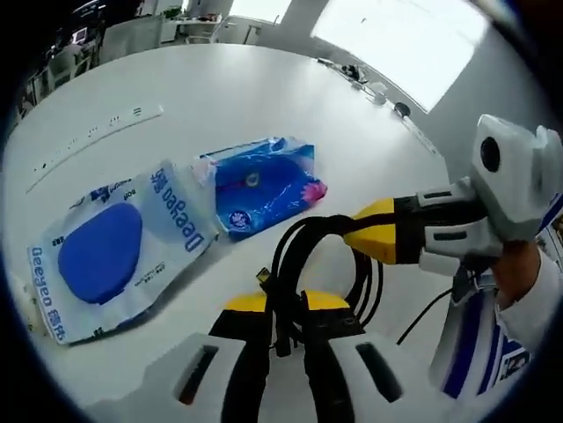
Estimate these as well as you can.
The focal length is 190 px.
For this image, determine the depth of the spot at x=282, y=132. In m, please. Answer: About 0.274 meters
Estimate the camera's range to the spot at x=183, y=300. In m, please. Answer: About 0.115 meters
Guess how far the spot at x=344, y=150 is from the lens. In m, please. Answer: About 0.318 meters
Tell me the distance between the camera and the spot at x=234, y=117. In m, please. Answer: About 0.253 meters
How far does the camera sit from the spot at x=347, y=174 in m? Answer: About 0.279 meters
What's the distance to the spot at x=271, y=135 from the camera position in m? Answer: About 0.259 meters
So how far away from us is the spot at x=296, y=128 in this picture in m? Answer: About 0.295 meters
